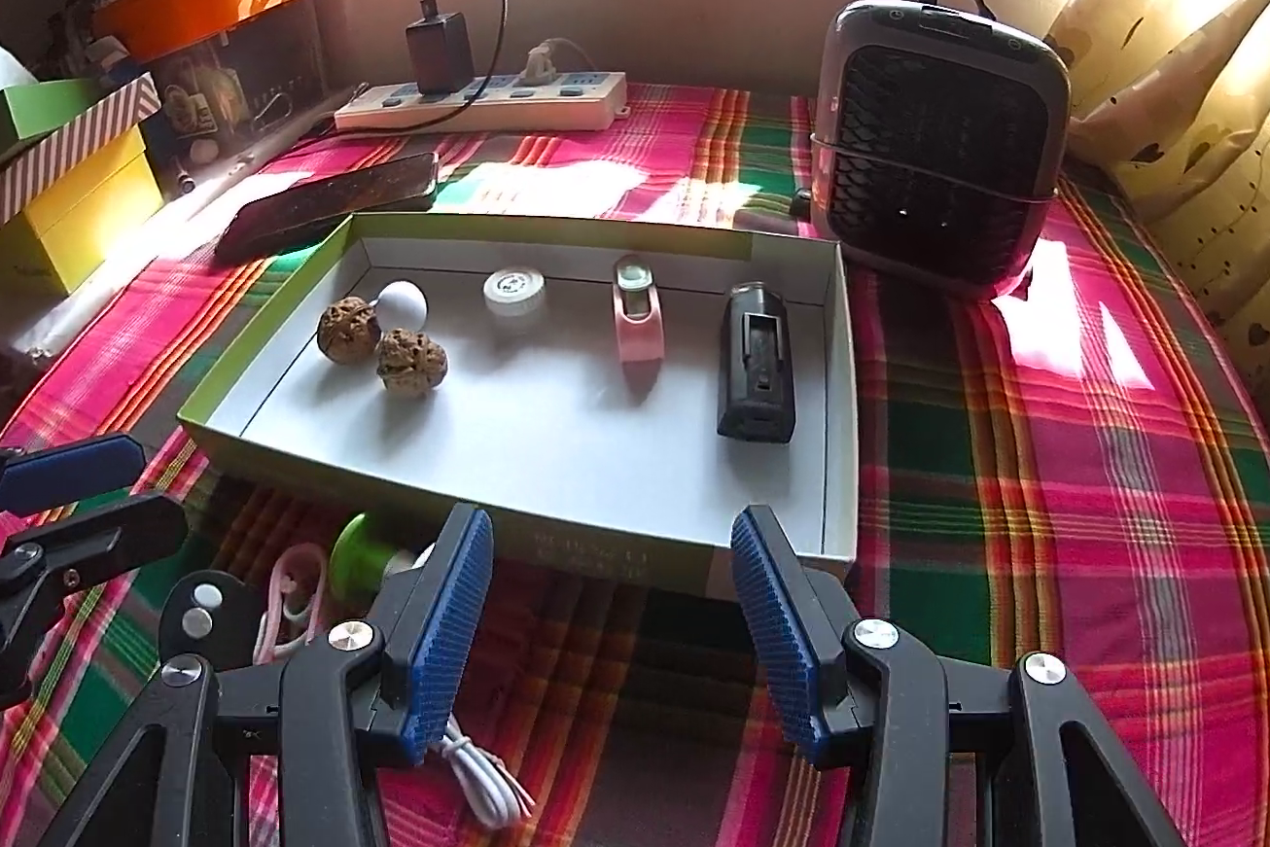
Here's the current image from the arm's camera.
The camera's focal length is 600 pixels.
If someone meant to list the power strip @ <581, 99> and the small heater @ <937, 148> from right to left but mistakenly went left to right, which would they name first, the small heater @ <937, 148> or the power strip @ <581, 99>?
a. the power strip b. the small heater
a. the power strip

Is `depth(the black lighter @ <754, 345>) - depth(the power strip @ <581, 99>)` positive or negative?
a. negative b. positive
a. negative

Suppose a leash fixed at the camera lets a toy go as far as the power strip @ <581, 99> at most. Could the toy get to the pink clip @ <640, 328>?
a. yes b. no
a. yes

Suppose the pink clip @ <640, 328> is moved to where the small heater @ <937, 148> now sits. Which way does it go in the image, left or right?
a. right b. left
a. right

